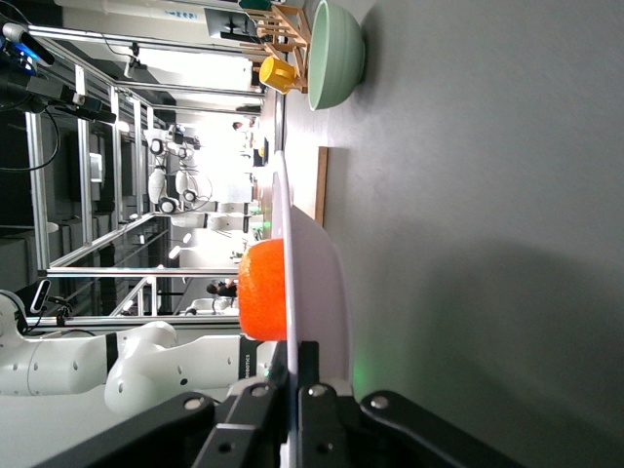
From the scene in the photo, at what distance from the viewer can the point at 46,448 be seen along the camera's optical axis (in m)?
0.829

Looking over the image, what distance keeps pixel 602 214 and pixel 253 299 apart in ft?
0.557

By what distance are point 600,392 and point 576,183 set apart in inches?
3.47

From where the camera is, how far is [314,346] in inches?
5.93

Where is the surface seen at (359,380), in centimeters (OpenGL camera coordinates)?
(5.3, -17.4, -45.0)

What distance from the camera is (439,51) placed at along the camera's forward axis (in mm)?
290

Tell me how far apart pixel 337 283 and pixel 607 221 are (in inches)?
4.60

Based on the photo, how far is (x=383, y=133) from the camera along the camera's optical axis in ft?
1.320

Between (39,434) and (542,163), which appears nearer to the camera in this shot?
(542,163)

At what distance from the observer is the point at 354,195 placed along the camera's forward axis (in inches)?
19.79

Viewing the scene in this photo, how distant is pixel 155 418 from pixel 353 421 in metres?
0.056

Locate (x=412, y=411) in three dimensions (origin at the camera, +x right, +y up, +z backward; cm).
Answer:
(2.7, -5.0, -10.5)

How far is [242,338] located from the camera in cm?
79.7

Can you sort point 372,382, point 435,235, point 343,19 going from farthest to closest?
point 343,19
point 372,382
point 435,235

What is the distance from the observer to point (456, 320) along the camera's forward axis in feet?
0.831

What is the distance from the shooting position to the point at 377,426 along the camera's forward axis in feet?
0.340

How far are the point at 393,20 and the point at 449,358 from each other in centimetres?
33.0

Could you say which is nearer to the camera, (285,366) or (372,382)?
(285,366)

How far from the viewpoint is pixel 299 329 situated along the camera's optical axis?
166 millimetres

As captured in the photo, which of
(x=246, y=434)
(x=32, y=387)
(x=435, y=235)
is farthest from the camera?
(x=32, y=387)

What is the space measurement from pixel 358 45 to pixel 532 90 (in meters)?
0.301

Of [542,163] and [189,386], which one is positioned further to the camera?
[189,386]

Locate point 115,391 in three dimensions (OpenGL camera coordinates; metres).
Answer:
(-0.349, -0.273, -0.654)
